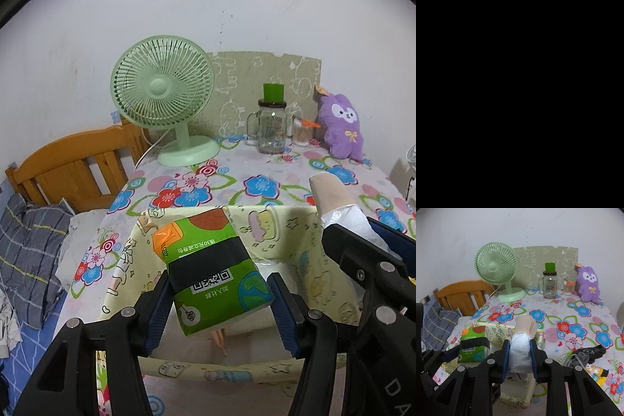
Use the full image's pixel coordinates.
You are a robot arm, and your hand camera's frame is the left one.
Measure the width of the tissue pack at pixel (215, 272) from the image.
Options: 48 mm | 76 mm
48 mm

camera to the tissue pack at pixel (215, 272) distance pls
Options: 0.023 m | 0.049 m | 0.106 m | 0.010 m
0.106 m

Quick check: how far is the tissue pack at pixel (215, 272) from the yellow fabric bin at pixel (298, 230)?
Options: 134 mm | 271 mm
134 mm

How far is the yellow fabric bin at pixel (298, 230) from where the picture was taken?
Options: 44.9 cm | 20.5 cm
20.5 cm

